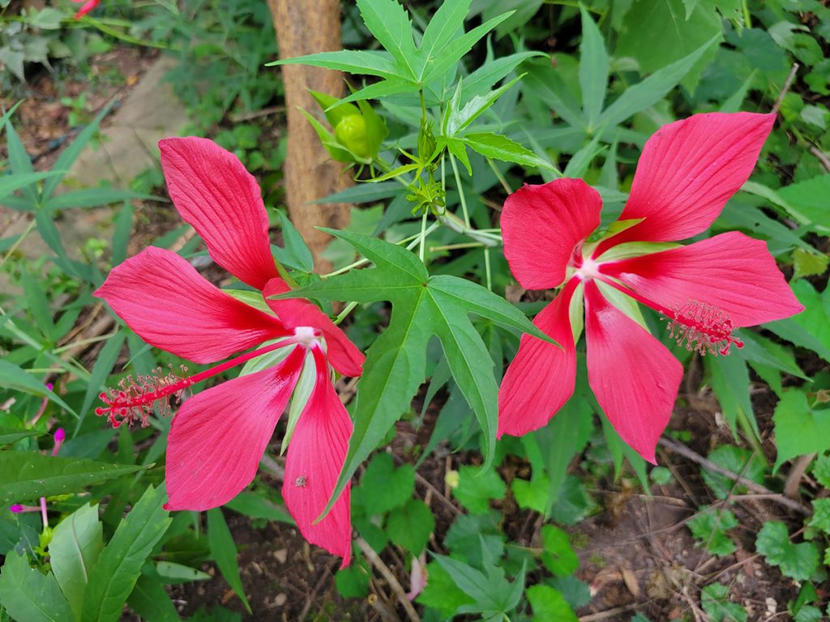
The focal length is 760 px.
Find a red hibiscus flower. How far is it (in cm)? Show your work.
Position in the image: (228, 330)
Endpoints: (168, 141), (344, 562)
Size in pixels = √((344 − 168)² + (562 − 141)²) = 456 px
Actual size ≈ 15.4 cm
Depth = focal length × actual size / size in pixels = 760 × 15.4 / 456 = 25.7 cm
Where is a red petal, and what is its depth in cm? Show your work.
Position in the image: (320, 467)
Endpoints: (317, 347), (340, 566)
Size in pixels = √((340 − 317)² + (566 − 347)²) = 220 px
Actual size ≈ 7.4 cm
Depth = focal length × actual size / size in pixels = 760 × 7.4 / 220 = 25.6 cm
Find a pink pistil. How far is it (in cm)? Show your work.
Position in the image: (172, 384)
Endpoints: (96, 414), (319, 331)
Size in pixels = √((319 − 96)² + (414 − 331)²) = 238 px
Actual size ≈ 8.1 cm
Depth = focal length × actual size / size in pixels = 760 × 8.1 / 238 = 25.9 cm
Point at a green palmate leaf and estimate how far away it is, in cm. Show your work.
Position in the image: (412, 341)
Endpoints: (400, 246), (486, 465)
Size in pixels = √((486 − 400)² + (465 − 246)²) = 235 px
Actual size ≈ 7.2 cm
Depth = focal length × actual size / size in pixels = 760 × 7.2 / 235 = 23.3 cm
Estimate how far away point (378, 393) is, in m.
0.218
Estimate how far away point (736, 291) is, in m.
0.274
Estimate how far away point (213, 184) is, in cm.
24.1
